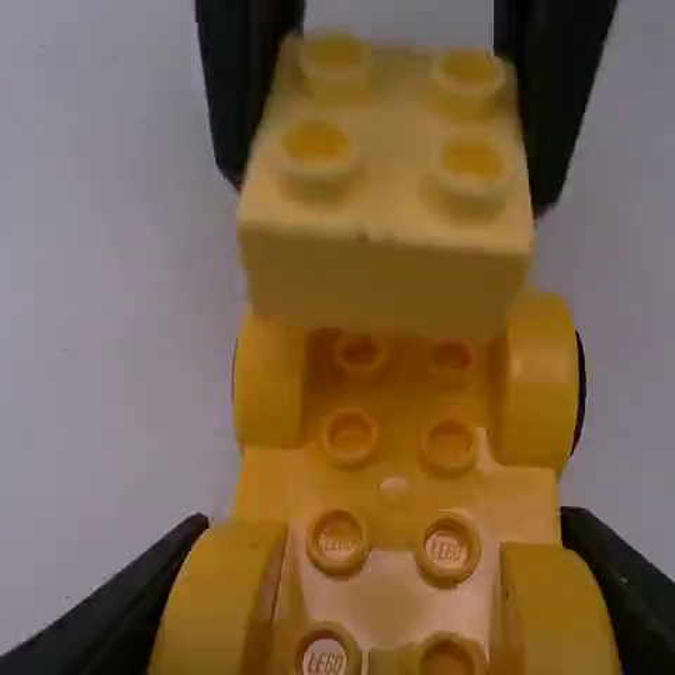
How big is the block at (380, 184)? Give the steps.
Physical span ≈ 3.0 cm
Endpoints: (246, 174), (529, 196)
Apparent span = sqrt((529 - 246)^2 + (196 - 174)^2) = 284 px
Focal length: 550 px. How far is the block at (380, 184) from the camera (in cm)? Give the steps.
Depth = focal length * physical span / apparent span = 550 * 3.0 / 284 = 5.8 cm
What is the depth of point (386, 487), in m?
0.084
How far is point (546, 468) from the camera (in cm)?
8.5
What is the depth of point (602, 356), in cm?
12.7
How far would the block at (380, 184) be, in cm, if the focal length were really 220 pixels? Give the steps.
Depth = focal length * physical span / apparent span = 220 * 3.0 / 284 = 2.3 cm
